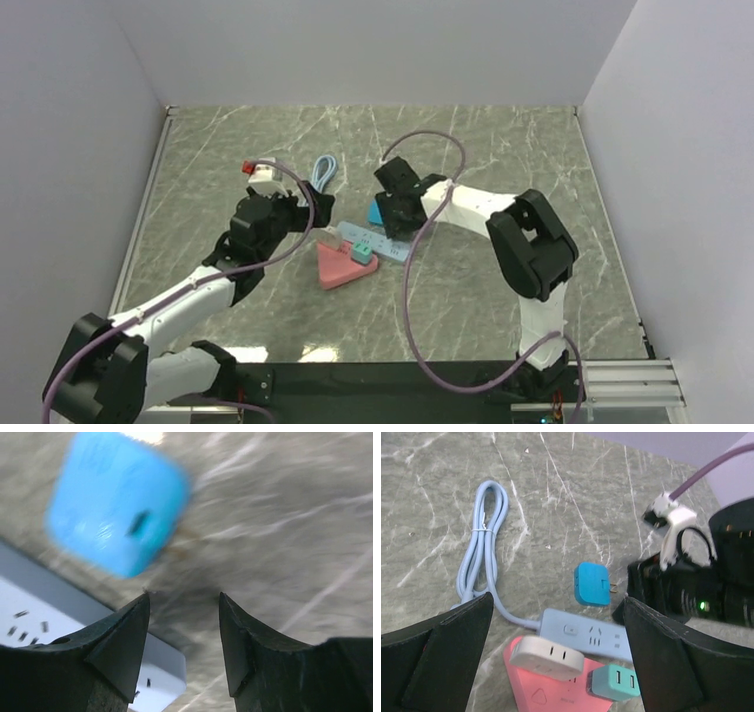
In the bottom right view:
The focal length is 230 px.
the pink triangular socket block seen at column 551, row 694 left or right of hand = left
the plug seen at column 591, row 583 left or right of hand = right
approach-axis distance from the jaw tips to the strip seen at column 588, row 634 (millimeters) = 40
